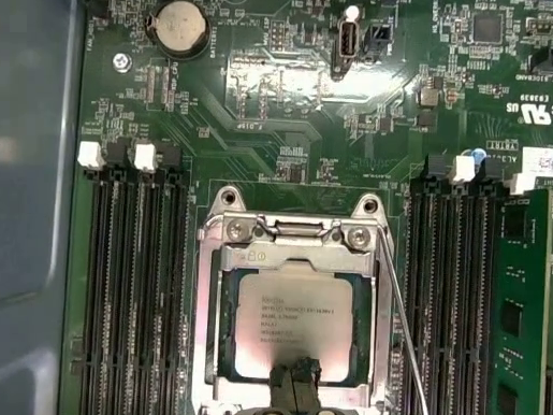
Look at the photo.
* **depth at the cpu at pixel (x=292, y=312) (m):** 0.161
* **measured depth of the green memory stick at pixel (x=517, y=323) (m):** 0.149
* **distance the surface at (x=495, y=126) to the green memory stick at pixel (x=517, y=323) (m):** 0.077
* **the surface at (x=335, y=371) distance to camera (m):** 0.161
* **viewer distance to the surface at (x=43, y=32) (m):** 0.148
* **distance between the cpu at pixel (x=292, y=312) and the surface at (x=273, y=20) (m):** 0.117
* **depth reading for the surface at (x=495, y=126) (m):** 0.173
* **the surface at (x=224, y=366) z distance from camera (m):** 0.163
